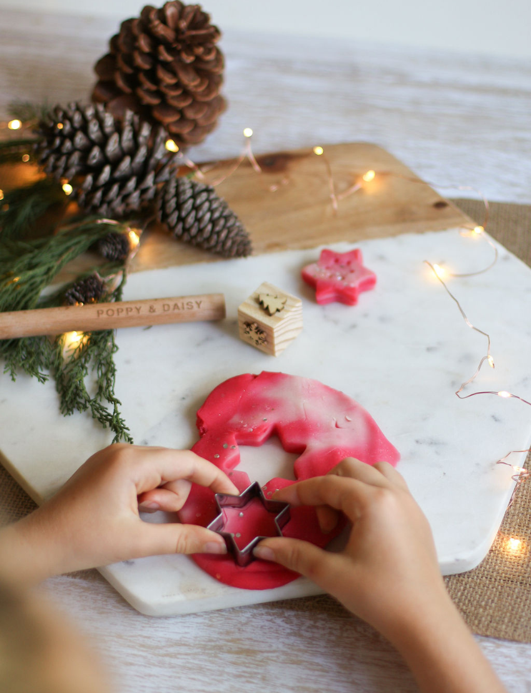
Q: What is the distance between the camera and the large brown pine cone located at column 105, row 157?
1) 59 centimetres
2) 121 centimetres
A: 1
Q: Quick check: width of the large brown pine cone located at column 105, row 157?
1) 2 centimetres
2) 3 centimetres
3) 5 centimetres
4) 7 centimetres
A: 4
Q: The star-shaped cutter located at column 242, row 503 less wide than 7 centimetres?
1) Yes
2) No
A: 1
